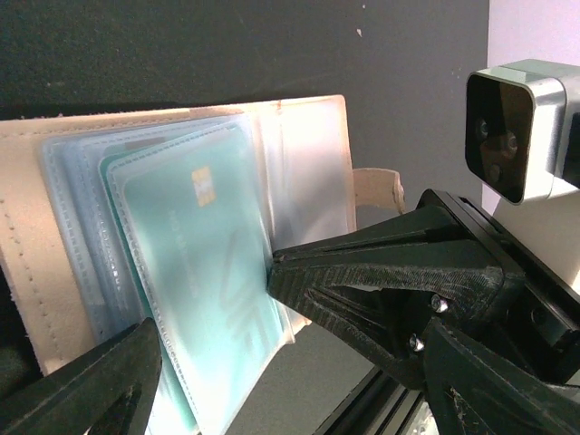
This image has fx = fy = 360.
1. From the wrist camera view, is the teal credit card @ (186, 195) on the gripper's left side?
Yes.
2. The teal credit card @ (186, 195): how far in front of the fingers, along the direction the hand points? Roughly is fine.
~1 inch.
